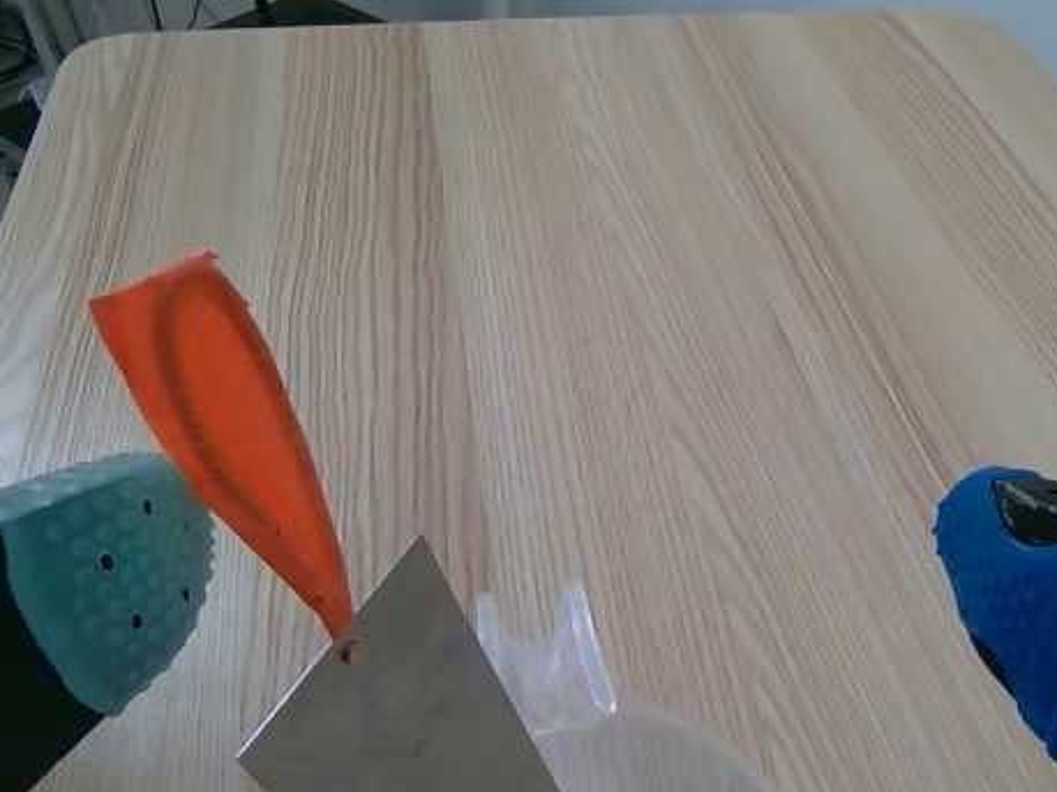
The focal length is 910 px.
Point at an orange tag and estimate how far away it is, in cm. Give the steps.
Position in the image: (220, 421)
Edges: (188, 481), (299, 423)
Apparent span = √((299 − 188)² + (481 − 423)²) = 125 px
Real span ≈ 1.3 cm
Depth = focal length × real span / apparent span = 910 × 1.3 / 125 = 9.5 cm
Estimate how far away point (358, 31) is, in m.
0.566
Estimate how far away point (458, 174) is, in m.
0.469
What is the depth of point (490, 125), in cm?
50.2
